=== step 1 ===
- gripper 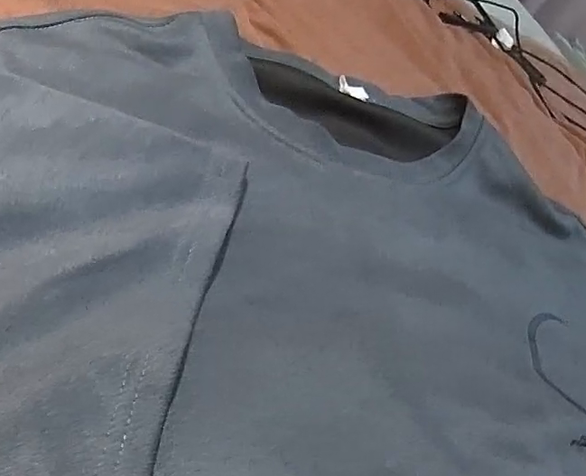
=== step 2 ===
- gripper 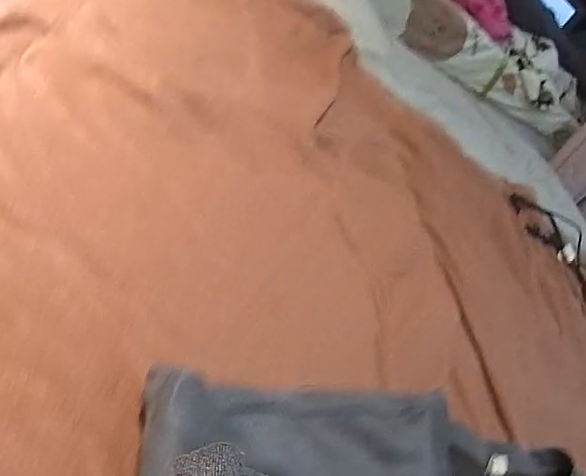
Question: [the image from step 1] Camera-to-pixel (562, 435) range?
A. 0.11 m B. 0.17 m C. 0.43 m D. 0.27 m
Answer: D

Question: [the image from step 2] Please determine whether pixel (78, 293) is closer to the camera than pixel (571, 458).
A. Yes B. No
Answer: A

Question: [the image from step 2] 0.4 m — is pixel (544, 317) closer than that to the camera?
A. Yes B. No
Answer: B

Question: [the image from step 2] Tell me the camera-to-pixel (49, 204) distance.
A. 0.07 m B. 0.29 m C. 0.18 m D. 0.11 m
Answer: B

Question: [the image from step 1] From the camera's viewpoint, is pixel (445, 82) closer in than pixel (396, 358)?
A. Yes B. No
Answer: B

